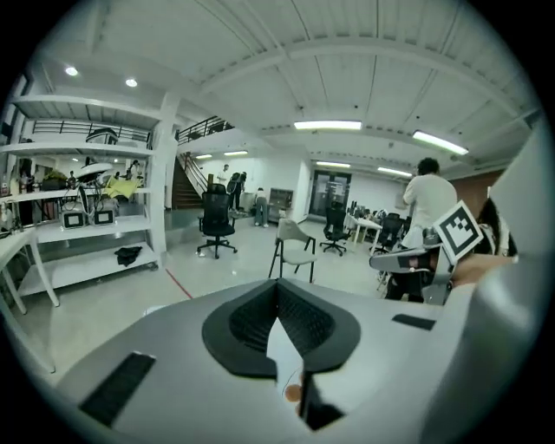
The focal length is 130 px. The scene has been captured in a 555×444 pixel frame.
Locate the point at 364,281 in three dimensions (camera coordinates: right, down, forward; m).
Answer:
(1.425, 1.008, 1.694)

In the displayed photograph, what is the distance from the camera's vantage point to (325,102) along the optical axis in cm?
175.7

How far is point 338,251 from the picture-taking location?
9.135 ft

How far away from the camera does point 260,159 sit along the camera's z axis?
182.74 inches

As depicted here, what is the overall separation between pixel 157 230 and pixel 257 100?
2850 mm

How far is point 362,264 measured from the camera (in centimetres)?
223.5

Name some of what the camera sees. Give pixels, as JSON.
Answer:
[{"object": "cloth", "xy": [283, 349]}]

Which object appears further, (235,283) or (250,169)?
(250,169)

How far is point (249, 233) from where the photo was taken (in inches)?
130.70

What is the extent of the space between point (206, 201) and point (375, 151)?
4613 mm

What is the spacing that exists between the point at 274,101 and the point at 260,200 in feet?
9.00

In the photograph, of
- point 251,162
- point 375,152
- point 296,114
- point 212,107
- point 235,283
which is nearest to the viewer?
point 235,283

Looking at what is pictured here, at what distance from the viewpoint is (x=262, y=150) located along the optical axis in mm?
4553

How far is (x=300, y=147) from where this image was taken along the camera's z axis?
158.77 inches

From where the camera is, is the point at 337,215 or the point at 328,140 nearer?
the point at 337,215

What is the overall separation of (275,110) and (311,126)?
0.91m

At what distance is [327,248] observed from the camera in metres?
2.74

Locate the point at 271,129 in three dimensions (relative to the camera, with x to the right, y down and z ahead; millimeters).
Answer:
(-59, -2332, 3074)
